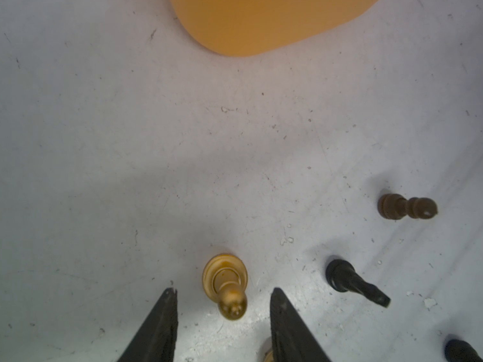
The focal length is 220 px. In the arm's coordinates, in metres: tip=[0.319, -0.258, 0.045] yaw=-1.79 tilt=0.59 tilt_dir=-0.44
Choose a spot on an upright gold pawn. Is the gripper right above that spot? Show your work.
Upright gold pawn: at (225, 277)
Going straight down, the gripper lands at: (218, 298)
Gap right in the image ≈ 0.005 m
Gap up in the image ≈ 0.003 m
Image right, in the arm's axes = (cos(yaw), sin(yaw)) = (cos(-1.79), sin(-1.79)) = (-0.217, -0.976)
Image up, in the arm's axes = (-sin(yaw), cos(yaw)) = (0.976, -0.217)
Move = gap right · image right + gap up · image up = 0.005 · (-0.217, -0.976) + 0.003 · (0.976, -0.217) = (0.002, -0.006) m
Goal = tip + move = (0.319, -0.258) + (0.002, -0.006) = (0.321, -0.264) m
Length of the move = √(0.002² + (-0.006)²) = 0.006 m
Lined up (within 0.02 m)? 0.006 < 0.02, so yes
